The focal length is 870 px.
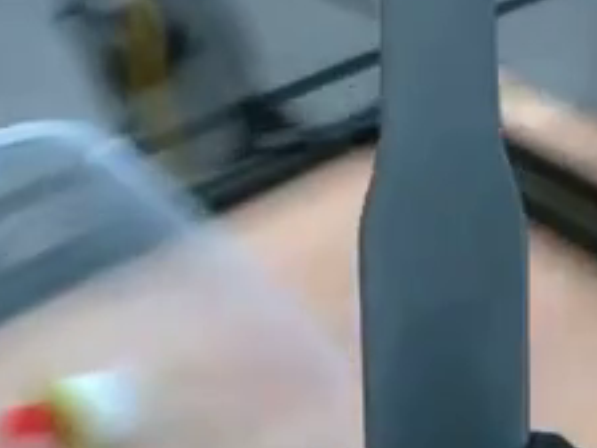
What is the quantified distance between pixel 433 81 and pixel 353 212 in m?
0.546

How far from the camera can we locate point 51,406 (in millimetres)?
469

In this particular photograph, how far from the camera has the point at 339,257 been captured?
1.955ft

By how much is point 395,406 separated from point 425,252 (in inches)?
0.67

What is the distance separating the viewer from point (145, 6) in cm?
174.7

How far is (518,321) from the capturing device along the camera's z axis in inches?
3.62

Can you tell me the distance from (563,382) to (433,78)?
459 millimetres

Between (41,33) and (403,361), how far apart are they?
9.182ft

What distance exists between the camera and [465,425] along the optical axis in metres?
0.090

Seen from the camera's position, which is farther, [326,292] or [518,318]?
[326,292]

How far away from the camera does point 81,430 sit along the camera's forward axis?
45.8cm

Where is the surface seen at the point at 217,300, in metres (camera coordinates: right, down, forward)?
(-0.051, 0.049, 0.553)

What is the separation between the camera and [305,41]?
2.786 metres

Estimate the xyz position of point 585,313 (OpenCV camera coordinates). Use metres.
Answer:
(0.195, 0.061, 0.571)

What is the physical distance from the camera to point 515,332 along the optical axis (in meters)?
0.092

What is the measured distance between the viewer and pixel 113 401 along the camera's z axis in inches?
18.72

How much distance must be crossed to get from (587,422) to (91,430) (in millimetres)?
282

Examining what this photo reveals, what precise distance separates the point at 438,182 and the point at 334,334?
446mm

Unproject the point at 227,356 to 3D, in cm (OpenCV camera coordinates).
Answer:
(-4.1, 7.9, 51.2)
